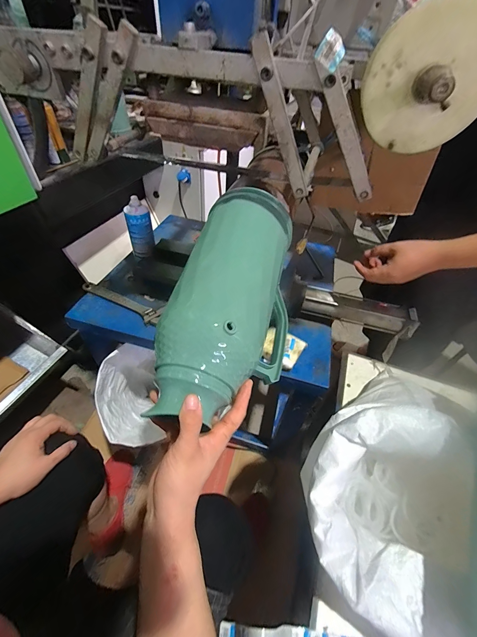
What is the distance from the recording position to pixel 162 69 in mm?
341

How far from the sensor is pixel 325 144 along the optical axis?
0.528m

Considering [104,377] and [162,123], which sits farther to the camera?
[104,377]

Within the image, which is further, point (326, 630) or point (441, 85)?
point (326, 630)

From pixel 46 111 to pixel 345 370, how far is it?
111.2 centimetres

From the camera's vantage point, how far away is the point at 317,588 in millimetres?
420

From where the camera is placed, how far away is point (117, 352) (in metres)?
0.731

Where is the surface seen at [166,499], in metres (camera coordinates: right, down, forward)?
(-0.069, 0.173, 0.258)

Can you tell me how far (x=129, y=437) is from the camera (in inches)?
28.36

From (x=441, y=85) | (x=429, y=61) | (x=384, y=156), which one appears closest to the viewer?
(x=441, y=85)

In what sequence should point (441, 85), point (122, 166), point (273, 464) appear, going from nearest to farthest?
1. point (441, 85)
2. point (273, 464)
3. point (122, 166)

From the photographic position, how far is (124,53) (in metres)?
0.334

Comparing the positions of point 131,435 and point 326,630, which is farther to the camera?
point 131,435

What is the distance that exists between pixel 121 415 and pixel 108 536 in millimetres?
308

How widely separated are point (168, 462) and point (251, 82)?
0.443 m

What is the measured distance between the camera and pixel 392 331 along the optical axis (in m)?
0.659

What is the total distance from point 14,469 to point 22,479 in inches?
0.80

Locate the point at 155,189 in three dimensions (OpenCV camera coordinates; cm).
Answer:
(-42.5, -65.8, 138.2)

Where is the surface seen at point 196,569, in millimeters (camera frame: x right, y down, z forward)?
(-42, 250, 270)

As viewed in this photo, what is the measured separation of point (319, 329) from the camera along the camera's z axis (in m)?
0.696

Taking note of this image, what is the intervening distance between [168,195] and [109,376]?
102.1 cm

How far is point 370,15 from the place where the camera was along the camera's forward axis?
0.529 m

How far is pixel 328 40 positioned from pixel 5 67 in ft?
1.320
